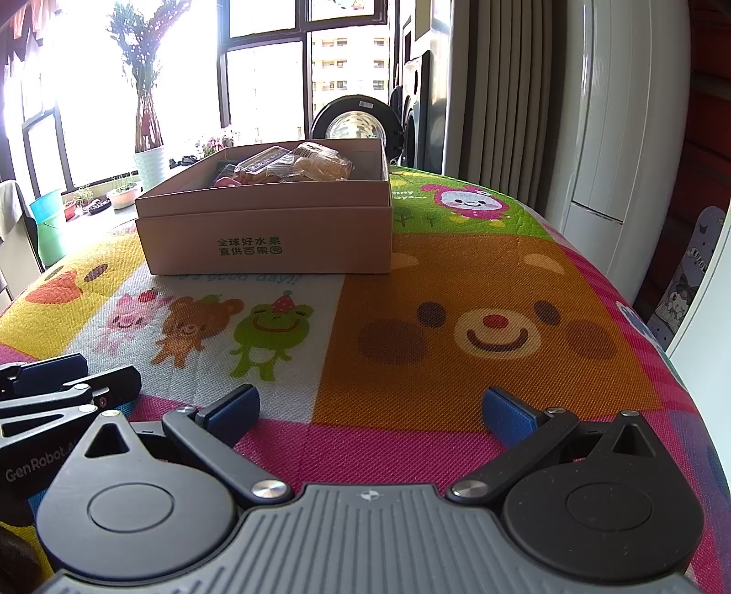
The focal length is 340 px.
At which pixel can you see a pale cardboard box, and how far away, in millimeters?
(265, 237), 226 millimeters

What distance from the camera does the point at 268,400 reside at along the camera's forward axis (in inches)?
6.08

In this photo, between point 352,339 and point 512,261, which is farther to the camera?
point 512,261

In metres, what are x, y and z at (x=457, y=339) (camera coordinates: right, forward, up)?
(0.049, 0.187, -0.018)

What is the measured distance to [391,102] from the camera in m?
2.01

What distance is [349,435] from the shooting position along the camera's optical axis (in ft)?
0.46

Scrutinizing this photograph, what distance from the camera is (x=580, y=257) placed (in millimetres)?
283

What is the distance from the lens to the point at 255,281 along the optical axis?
9.34 inches

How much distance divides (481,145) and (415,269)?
2.365 feet

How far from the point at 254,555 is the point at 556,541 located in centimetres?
4.6

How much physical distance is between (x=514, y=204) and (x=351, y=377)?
0.33 m

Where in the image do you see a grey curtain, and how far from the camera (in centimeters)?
[502,91], 69.4 centimeters

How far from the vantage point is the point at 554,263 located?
0.843 ft

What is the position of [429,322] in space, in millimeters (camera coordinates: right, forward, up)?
(35, 200, -9)

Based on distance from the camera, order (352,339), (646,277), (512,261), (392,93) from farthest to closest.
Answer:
(392,93), (646,277), (512,261), (352,339)

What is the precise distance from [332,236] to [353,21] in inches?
97.23

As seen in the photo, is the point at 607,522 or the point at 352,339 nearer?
the point at 607,522

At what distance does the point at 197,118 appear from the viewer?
222.2 cm

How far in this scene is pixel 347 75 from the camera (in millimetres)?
2151

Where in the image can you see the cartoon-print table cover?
(480, 292)
